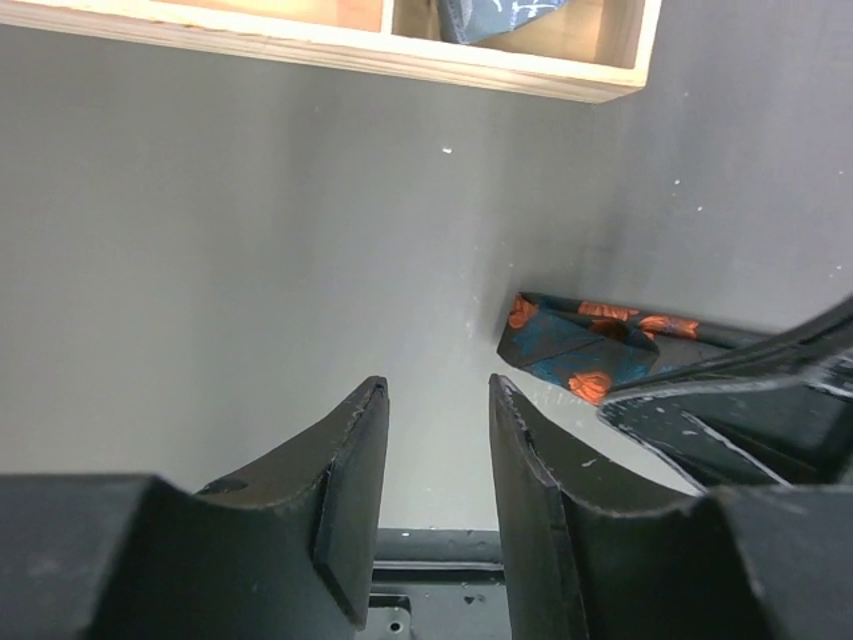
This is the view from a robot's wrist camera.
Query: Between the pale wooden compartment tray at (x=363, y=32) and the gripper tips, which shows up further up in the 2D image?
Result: the pale wooden compartment tray at (x=363, y=32)
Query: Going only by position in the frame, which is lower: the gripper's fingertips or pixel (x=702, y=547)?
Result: pixel (x=702, y=547)
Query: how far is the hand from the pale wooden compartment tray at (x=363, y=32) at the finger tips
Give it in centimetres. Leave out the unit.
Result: 14.9
